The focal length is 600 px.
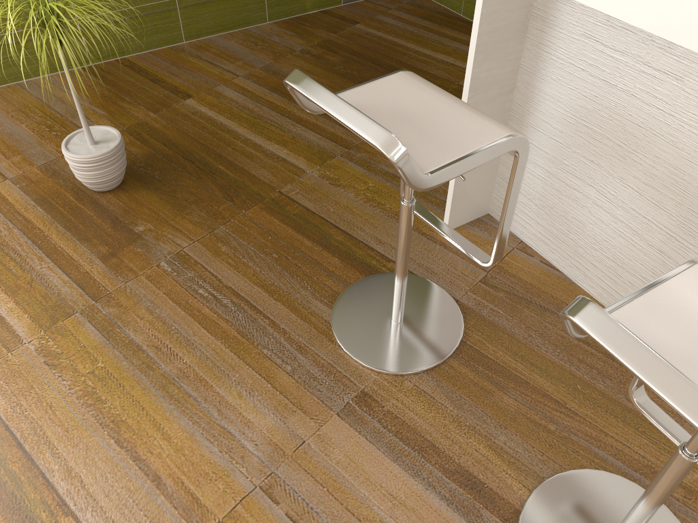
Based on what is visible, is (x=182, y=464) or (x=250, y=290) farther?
(x=250, y=290)

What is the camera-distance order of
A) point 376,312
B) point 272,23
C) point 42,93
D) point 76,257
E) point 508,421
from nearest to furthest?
1. point 508,421
2. point 376,312
3. point 76,257
4. point 42,93
5. point 272,23

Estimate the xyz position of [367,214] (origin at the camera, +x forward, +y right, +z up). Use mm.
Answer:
(2314, 72, 179)

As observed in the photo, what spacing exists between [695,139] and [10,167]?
250 cm

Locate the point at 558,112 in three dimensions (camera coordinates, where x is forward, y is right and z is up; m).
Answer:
(1.84, 0.64, 0.46)

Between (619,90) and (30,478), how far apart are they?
6.08 feet

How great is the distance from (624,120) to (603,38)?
0.23 m

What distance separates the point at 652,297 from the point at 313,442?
96cm

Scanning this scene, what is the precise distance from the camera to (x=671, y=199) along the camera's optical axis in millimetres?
1624

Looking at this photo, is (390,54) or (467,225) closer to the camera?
(467,225)

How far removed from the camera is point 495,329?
6.26 feet

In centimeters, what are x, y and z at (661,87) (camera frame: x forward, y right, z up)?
(153, 79, 44)

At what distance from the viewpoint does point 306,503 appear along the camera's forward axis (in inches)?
59.1

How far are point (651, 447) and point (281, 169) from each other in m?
1.67

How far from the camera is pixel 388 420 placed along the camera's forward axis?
167cm

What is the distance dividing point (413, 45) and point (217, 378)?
2.37m

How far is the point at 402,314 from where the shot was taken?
1.89 metres

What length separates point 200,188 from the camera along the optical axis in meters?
2.43

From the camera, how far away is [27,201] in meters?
2.36

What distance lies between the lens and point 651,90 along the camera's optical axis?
1556mm

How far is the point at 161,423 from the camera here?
5.45 ft

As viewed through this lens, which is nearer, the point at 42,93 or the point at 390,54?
the point at 42,93

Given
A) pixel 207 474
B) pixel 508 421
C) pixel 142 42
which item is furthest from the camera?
pixel 142 42
